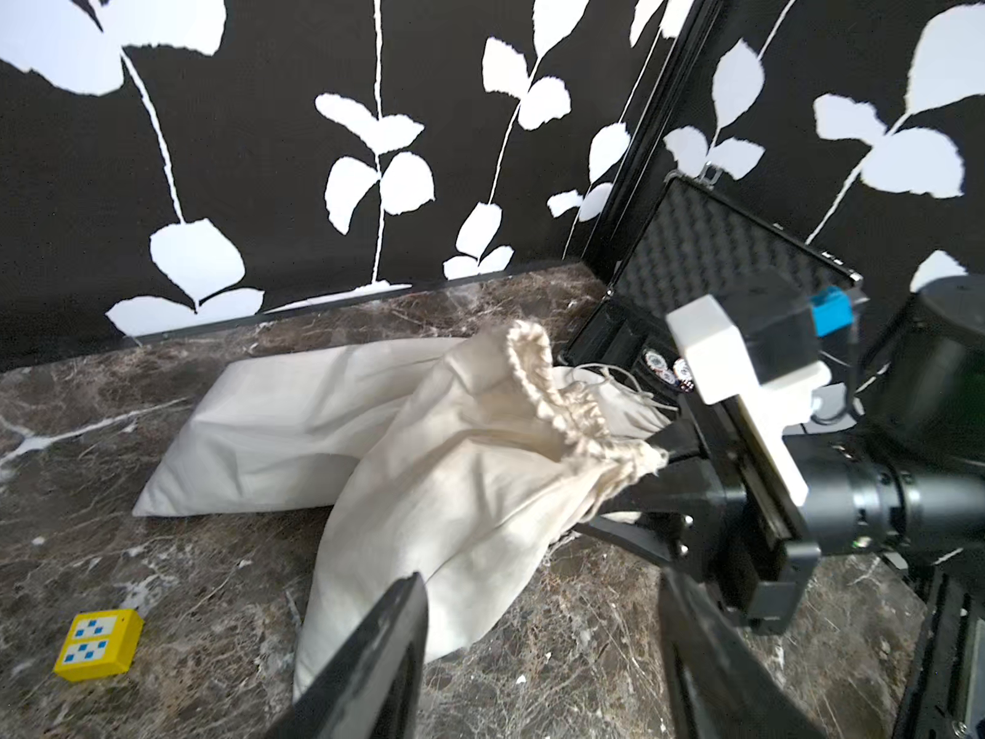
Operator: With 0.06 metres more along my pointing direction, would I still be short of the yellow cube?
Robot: yes
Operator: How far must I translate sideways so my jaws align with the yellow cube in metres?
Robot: 0.277 metres left
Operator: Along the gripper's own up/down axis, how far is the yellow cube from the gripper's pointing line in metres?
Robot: 0.182 metres down
